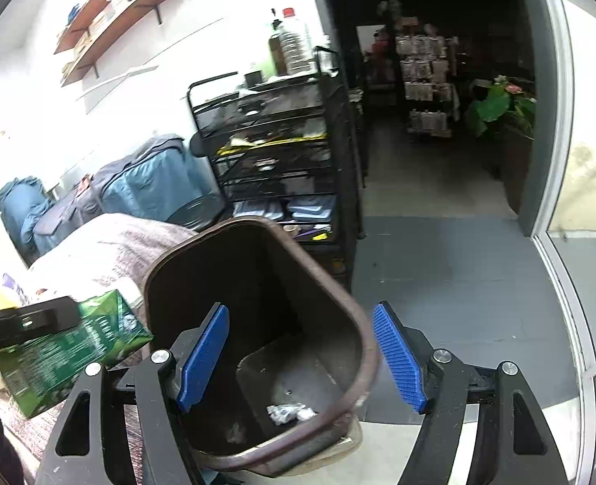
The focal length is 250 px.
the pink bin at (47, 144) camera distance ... Not in view
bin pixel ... (367, 347)
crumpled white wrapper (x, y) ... (289, 413)
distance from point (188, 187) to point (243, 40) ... 71.0 centimetres
